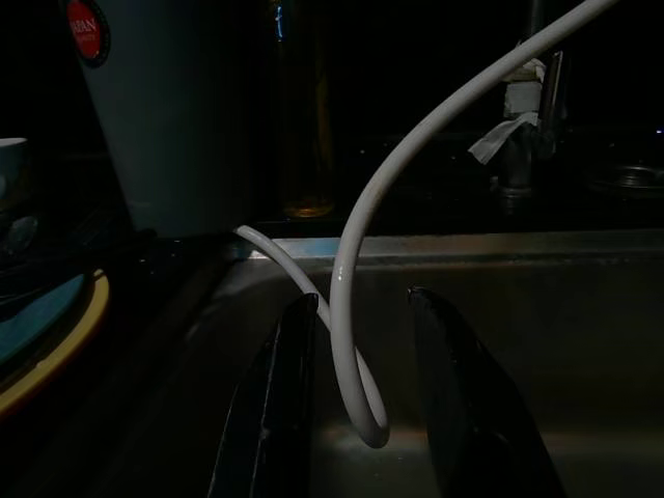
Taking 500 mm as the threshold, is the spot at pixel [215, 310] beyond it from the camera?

No

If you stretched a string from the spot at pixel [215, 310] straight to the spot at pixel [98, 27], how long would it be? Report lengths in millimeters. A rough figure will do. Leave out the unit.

207

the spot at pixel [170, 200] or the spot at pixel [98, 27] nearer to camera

spot at pixel [98, 27]

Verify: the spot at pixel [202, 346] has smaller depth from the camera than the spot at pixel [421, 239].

Yes

